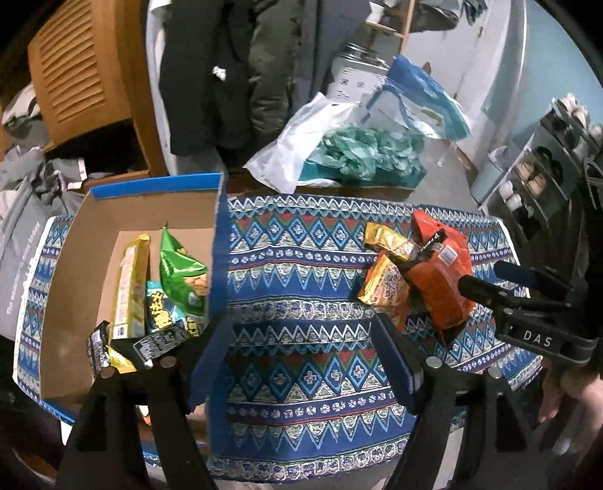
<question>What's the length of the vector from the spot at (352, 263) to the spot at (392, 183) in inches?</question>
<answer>around 12.3 inches</answer>
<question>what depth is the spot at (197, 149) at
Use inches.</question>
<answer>around 18.3 inches</answer>
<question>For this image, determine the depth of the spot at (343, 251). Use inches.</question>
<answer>around 13.9 inches</answer>
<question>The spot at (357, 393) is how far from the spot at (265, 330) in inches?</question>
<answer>around 5.6 inches</answer>
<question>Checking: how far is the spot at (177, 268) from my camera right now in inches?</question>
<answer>around 9.6 inches</answer>
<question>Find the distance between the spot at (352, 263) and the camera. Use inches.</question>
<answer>around 13.6 inches</answer>
